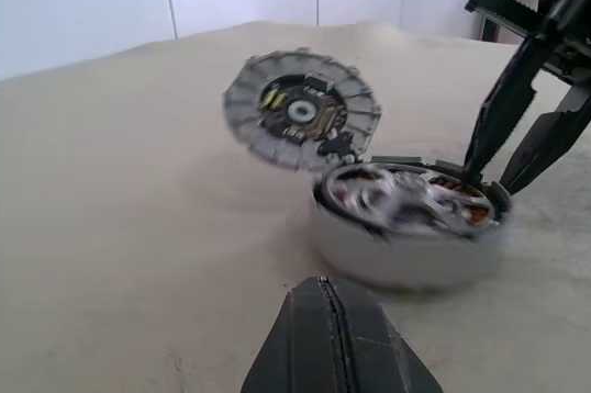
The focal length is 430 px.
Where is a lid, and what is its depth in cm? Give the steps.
Position in the image: (303, 112)
Edges: (234, 81), (369, 139)
Span in the image = √((369 - 234)² + (139 - 81)²) = 147 px
Actual span ≈ 7.5 cm
Depth = focal length · actual span / span in the image = 430 · 7.5 / 147 = 21.9 cm
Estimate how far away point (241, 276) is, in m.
0.198
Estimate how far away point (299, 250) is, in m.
0.214
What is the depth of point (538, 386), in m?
0.148
